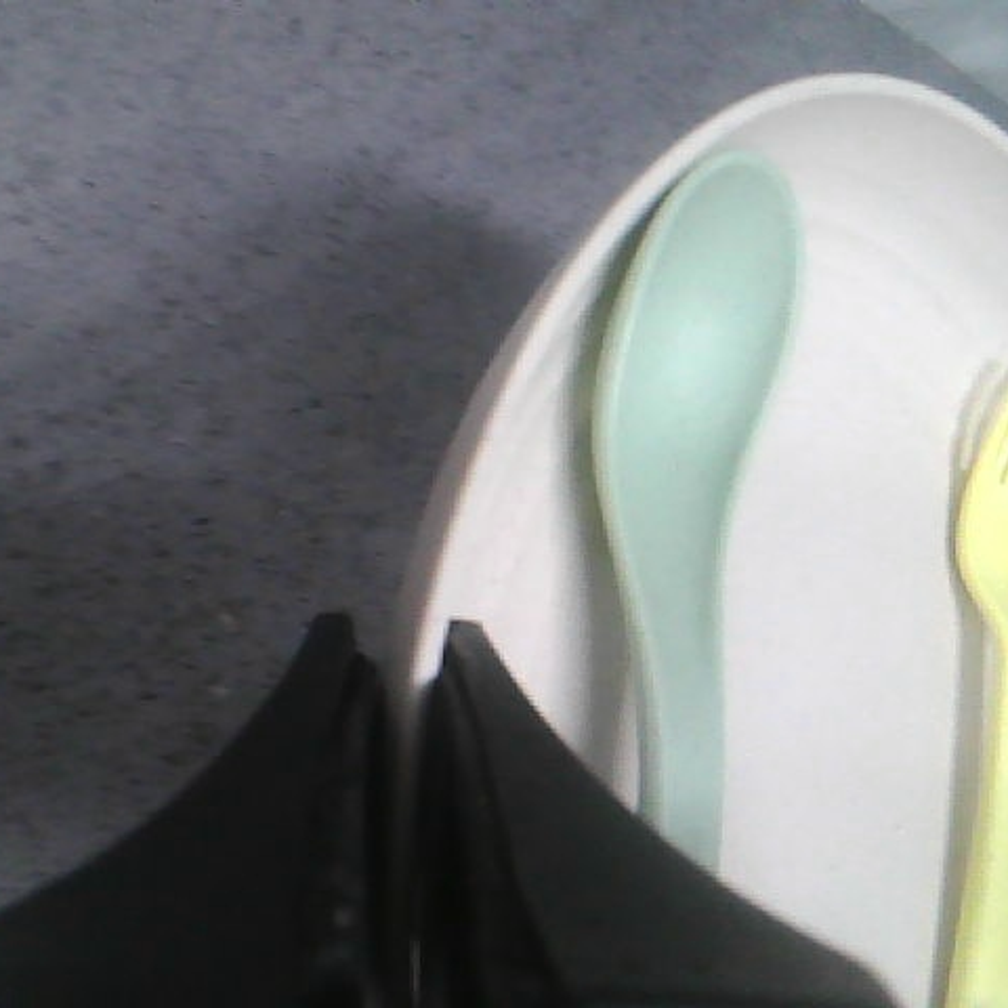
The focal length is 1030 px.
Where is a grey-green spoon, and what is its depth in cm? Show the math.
Location: (685, 421)
Endpoints: (641, 737), (723, 157)
Apparent size = sqrt((723 - 641)**2 + (737 - 157)**2) = 586 px
Real size ~ 9.2 cm
Distance = focal length * real size / apparent size = 1030 * 9.2 / 586 = 16.2 cm
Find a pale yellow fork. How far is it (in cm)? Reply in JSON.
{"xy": [1002, 694], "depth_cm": 22.0}
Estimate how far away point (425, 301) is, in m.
0.311
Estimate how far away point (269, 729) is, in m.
0.092
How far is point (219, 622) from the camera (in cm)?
24.6
